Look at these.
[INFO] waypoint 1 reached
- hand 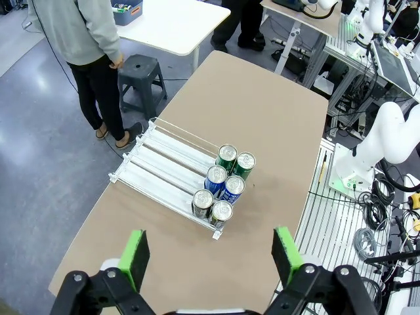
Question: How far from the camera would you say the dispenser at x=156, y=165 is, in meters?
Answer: 0.74 meters

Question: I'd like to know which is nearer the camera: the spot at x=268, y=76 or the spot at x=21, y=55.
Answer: The spot at x=268, y=76

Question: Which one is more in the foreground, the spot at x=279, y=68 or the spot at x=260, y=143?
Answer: The spot at x=260, y=143

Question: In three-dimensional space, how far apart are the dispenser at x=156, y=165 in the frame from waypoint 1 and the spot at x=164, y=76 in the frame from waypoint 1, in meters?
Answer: 1.70 meters

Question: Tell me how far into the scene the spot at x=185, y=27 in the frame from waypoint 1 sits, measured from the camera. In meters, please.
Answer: 1.13 meters

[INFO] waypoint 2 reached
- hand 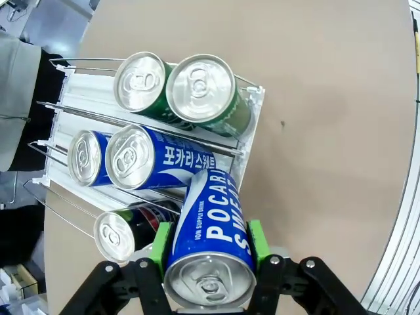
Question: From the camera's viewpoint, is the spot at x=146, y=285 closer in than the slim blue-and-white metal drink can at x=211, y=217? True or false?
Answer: True

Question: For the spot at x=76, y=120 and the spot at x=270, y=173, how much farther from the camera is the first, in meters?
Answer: 0.08 meters

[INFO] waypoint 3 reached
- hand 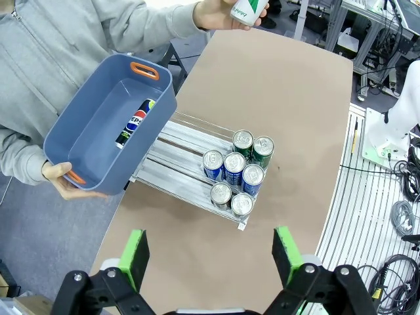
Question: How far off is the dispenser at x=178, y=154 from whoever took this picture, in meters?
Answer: 0.72 meters

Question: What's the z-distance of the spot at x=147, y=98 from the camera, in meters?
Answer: 0.54 meters

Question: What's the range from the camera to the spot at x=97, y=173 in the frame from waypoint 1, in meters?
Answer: 1.62 meters

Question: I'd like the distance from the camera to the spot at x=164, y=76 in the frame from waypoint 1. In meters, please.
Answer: 2.19 meters

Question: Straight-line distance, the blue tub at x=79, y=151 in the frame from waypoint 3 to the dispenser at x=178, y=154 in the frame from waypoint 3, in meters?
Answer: 0.30 meters

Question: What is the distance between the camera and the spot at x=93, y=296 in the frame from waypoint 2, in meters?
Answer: 0.08 meters

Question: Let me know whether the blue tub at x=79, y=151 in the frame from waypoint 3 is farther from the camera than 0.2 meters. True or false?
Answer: True

